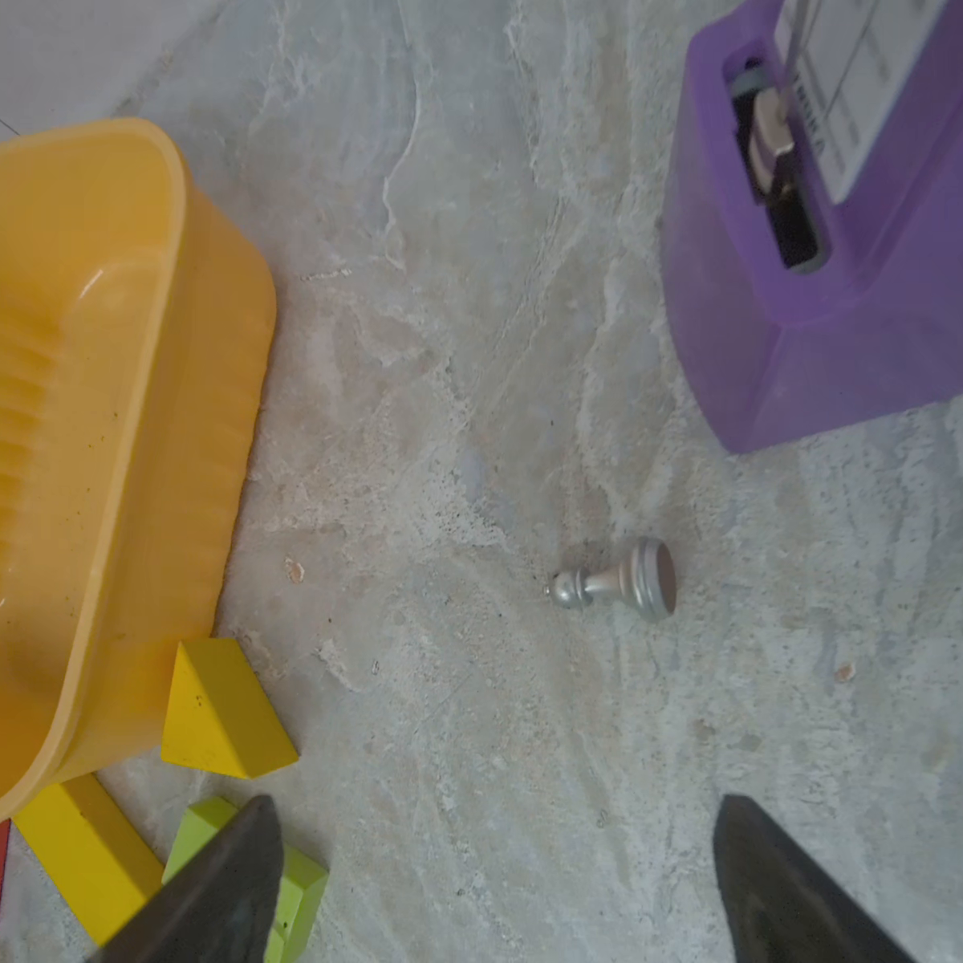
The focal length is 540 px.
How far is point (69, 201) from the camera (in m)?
0.259
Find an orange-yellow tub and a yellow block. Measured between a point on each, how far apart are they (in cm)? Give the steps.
Orange-yellow tub: pixel (31, 536), depth ≈ 28.4 cm
Yellow block: pixel (224, 733), depth ≈ 19.4 cm
Offset in the image plane ≈ 16.0 cm
Depth offset = 28.4 − 19.4 = 9.0 cm
Distance = √(offset in the image plane² + depth offset²) = √(16.0² + 9.0²) = 18.4 cm
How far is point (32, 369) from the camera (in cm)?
28.9
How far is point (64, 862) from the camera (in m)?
0.224
